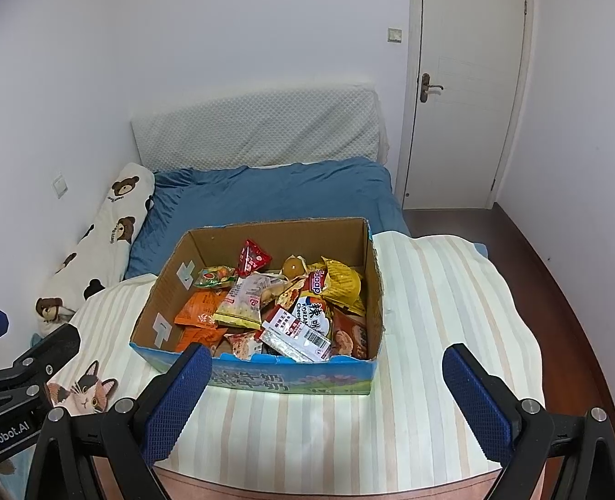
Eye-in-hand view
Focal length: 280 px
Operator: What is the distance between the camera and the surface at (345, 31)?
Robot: 119.4 cm.
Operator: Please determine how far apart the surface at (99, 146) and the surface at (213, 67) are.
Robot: 77.4 cm.
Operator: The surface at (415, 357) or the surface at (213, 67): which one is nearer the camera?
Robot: The surface at (415, 357).
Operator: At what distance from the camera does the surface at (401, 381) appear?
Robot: 33.6 cm.
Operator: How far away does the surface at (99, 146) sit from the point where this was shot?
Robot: 117.1 cm.
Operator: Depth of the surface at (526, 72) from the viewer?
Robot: 117.0 cm.
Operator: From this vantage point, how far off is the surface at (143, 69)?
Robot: 122.4 cm.
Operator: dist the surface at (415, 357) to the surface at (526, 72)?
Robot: 206.2 cm.
